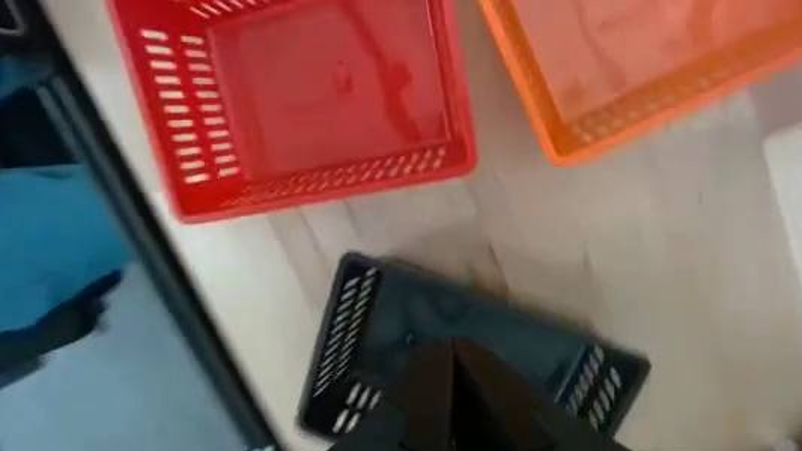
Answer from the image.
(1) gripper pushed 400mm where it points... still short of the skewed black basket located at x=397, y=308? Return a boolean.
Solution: false
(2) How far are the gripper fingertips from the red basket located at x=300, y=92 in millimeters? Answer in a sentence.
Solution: The red basket located at x=300, y=92 is located 214mm from the end effector's fingertips.
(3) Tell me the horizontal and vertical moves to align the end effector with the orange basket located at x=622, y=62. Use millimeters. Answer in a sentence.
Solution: In the plane perpendicular to the gripper's axis, the tool must move to align with the orange basket located at x=622, y=62 by 95mm right and 68mm up.
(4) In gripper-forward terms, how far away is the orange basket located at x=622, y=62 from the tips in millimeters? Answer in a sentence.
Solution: The approach-axis offset between the TCP and the orange basket located at x=622, y=62 is 165mm.
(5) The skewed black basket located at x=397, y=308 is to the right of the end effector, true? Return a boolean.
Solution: false
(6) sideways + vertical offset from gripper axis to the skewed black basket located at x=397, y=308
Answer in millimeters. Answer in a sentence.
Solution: Aligning the claw with the skewed black basket located at x=397, y=308 in the gripper's own frame takes 17mm left and 70mm down.
